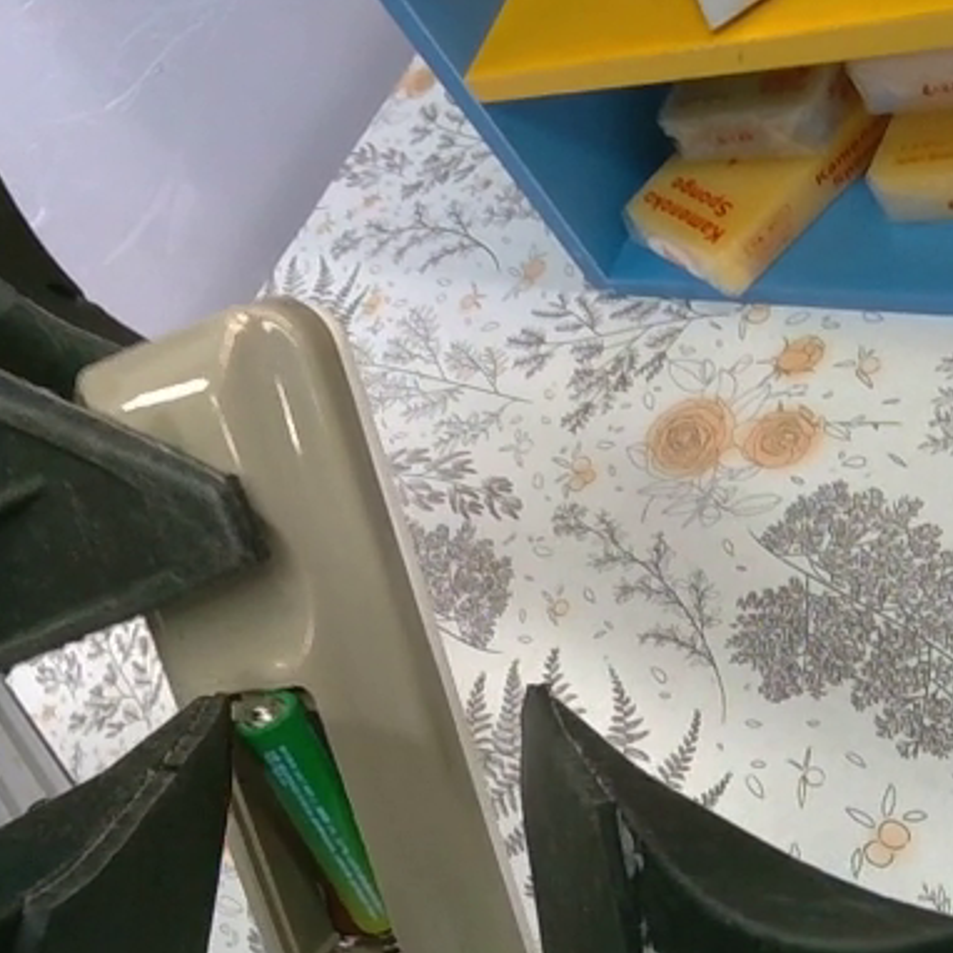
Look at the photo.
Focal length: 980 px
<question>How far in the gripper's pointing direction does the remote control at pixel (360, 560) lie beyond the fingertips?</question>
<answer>0.013 m</answer>
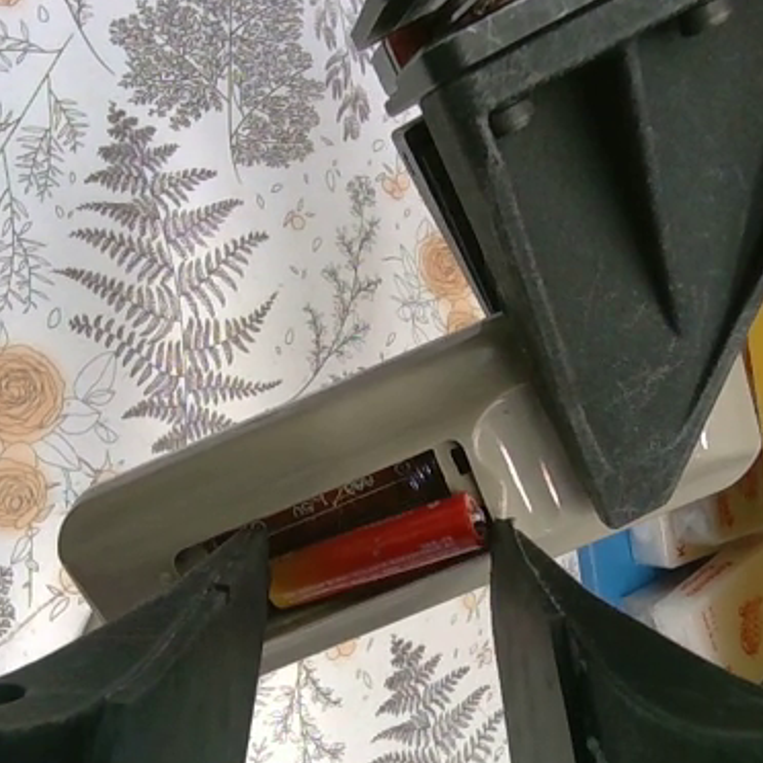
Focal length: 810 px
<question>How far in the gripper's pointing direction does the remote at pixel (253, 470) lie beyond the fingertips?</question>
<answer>0.006 m</answer>
